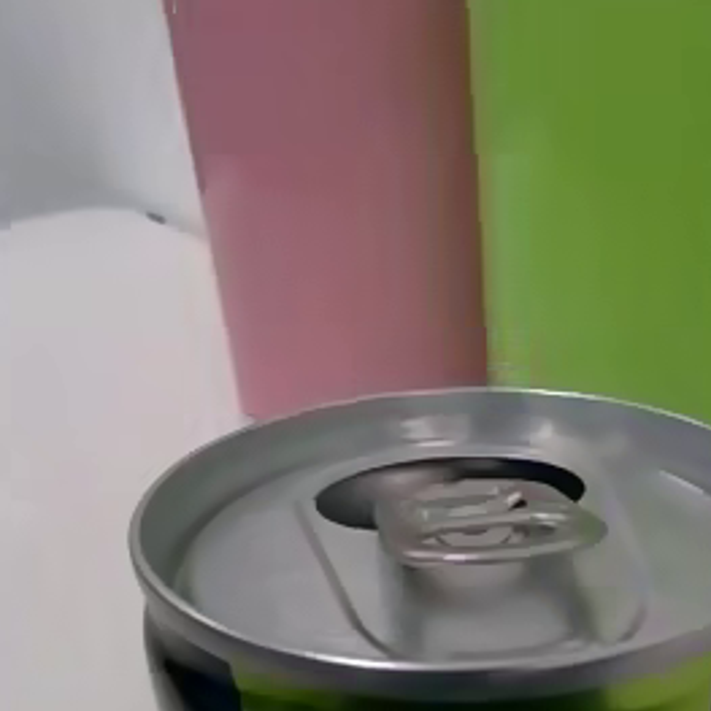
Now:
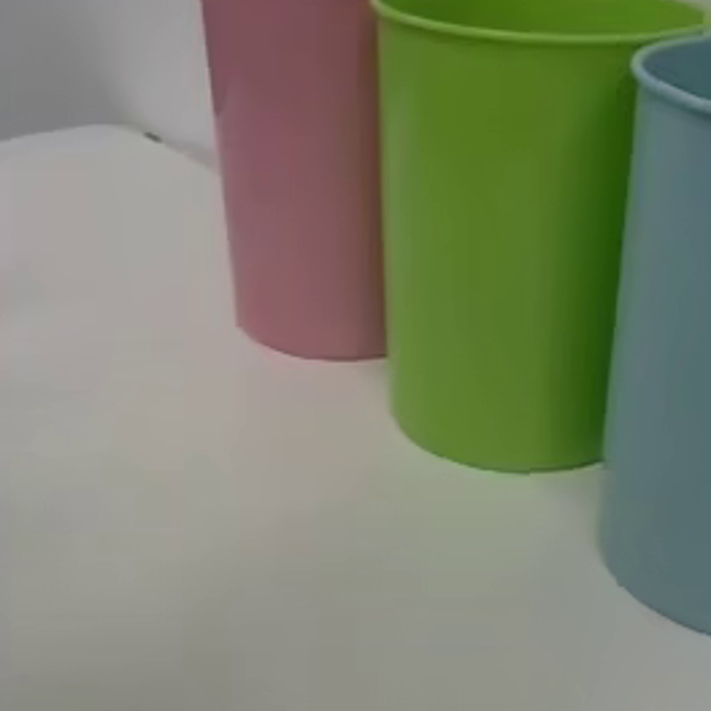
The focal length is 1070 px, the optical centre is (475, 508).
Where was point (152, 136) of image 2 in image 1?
[154, 216]
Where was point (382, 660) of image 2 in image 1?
out of view
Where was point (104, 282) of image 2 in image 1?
[65, 430]
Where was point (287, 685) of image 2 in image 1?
out of view
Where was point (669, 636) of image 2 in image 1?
out of view
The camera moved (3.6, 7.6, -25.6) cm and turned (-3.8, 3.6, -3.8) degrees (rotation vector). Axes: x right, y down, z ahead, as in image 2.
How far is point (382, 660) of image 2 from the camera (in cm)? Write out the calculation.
Same point in image 1: out of view, so can't triangulate
Estimated depth ≈ 45.1 cm
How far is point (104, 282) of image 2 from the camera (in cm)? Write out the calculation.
Same point in image 1: (65, 430)
Lens distortion: small
With the camera's turn undone = (65, 430) rotated by (3.8, -3.6, 3.8) degrees = (-9, 325)
Parallax in x = -9 - 104 = -113 px
Pixels from centre = -9 - 475 = -484 px
Depth = (focal length × move right - pixels from centre × move ahead) / parallax = (1070 × 3.6 - (-484) × (-25.6)) / (-113) = (3852 - 12390.4) / (-113) = -8538.4 / (-113) = 75.6 cm
